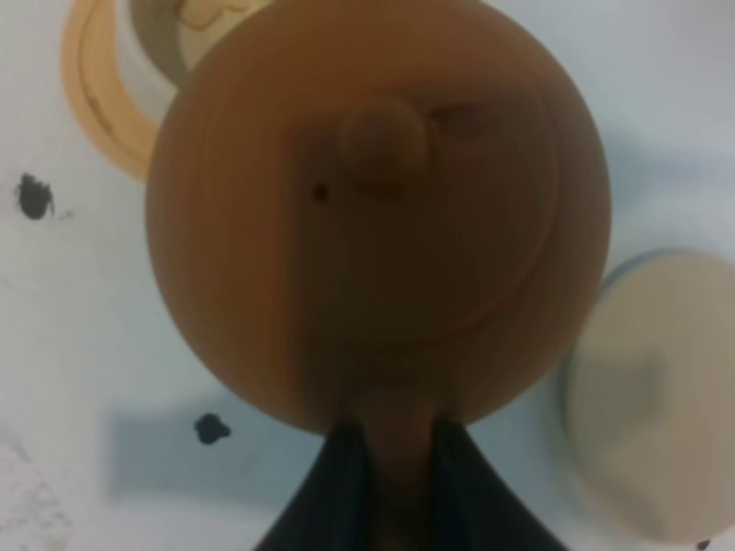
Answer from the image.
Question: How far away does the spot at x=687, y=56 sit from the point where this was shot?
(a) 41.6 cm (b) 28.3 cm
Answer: b

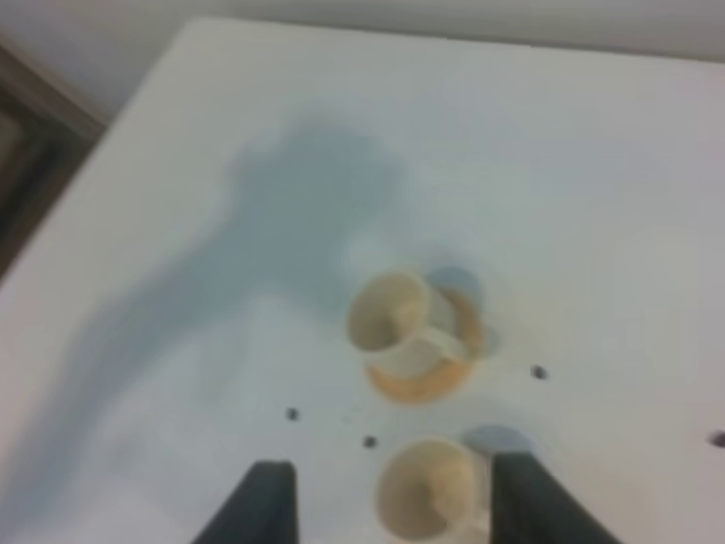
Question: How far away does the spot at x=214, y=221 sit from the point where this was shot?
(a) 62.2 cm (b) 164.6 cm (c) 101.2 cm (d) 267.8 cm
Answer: a

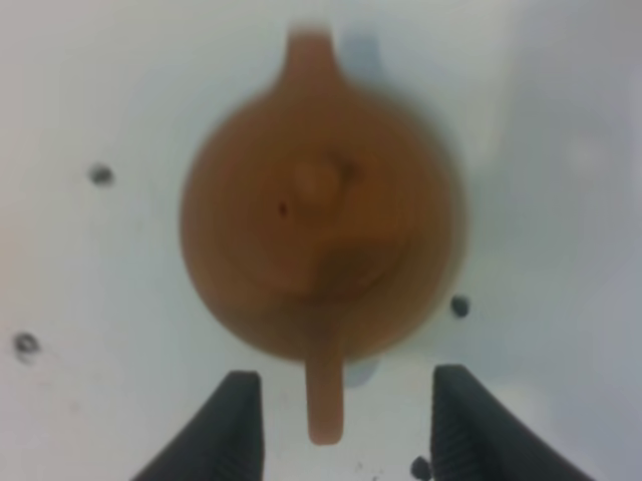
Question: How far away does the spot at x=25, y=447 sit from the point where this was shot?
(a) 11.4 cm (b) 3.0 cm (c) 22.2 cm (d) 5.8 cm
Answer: c

